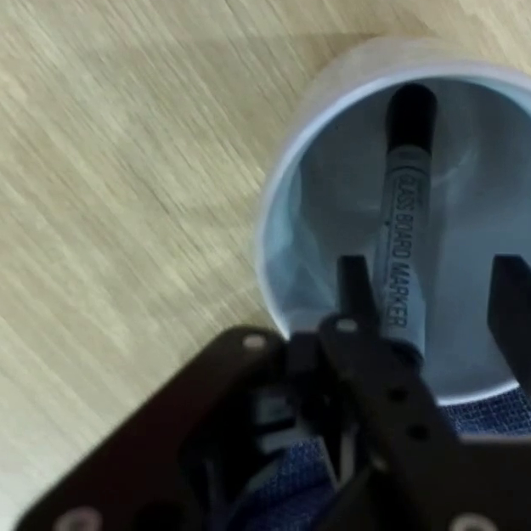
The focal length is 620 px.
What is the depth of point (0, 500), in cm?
34.2
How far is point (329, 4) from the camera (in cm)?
24.2
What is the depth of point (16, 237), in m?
0.283
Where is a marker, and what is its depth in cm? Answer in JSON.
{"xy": [413, 104], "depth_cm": 21.5}
